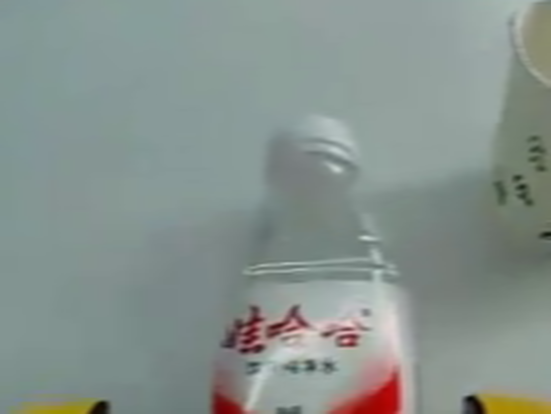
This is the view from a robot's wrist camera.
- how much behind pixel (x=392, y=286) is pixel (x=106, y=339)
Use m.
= 0.052
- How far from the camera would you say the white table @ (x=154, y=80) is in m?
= 0.233
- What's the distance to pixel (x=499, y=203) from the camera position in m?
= 0.153
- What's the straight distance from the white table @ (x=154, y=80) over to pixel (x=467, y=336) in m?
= 0.207
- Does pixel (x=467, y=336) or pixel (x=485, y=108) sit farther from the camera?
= pixel (x=485, y=108)
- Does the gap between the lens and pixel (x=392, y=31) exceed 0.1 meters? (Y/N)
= Y.
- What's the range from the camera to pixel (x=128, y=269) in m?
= 0.171
